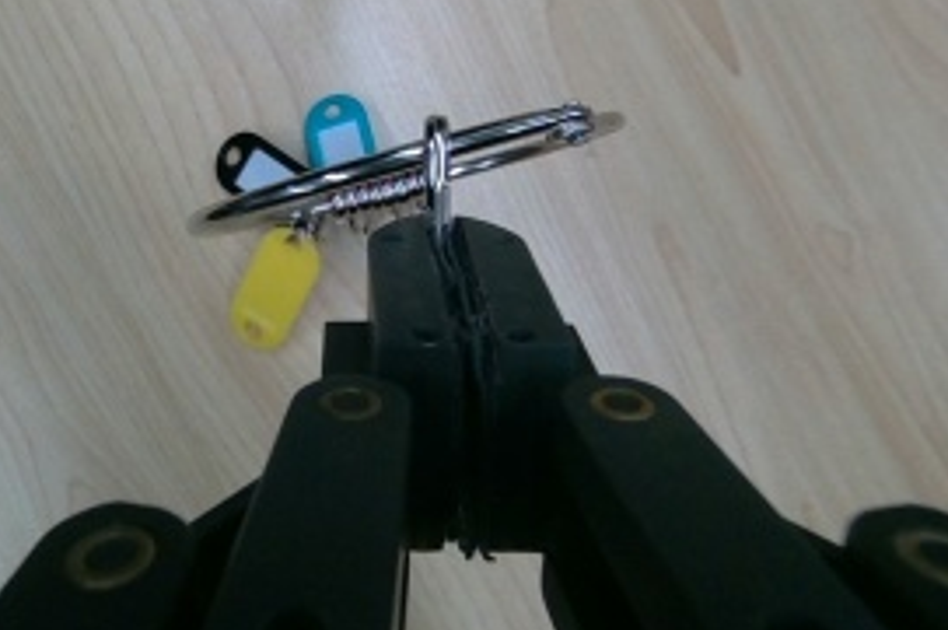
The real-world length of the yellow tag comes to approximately 3.9 centimetres.
